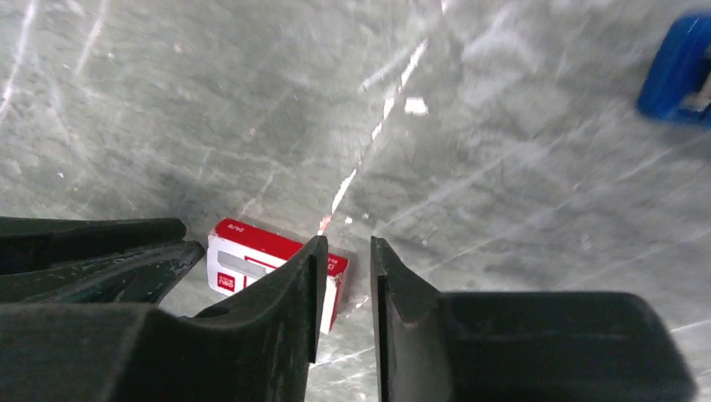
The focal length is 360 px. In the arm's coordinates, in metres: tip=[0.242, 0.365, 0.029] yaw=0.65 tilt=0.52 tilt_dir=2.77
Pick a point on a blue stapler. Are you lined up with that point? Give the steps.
Blue stapler: at (675, 96)
Going straight down, the gripper lands at: (363, 221)
Error right in the image ≈ 0.101 m
Error up in the image ≈ 0.063 m
Image right, in the arm's axes = (cos(yaw), sin(yaw)) = (cos(0.65), sin(0.65)) = (0.796, 0.605)
Image up, in the arm's axes = (-sin(yaw), cos(yaw)) = (-0.605, 0.796)
Move = error right * image right + error up * image up = 0.101 * (0.796, 0.605) + 0.063 * (-0.605, 0.796) = (0.042, 0.111) m
Goal = tip + move = (0.242, 0.365) + (0.042, 0.111) = (0.284, 0.476) m
Length of the move = sqrt(0.042^2 + 0.111^2) = 0.119 m
Lined up (within 0.02 m)? 0.119 >= 0.02, so no
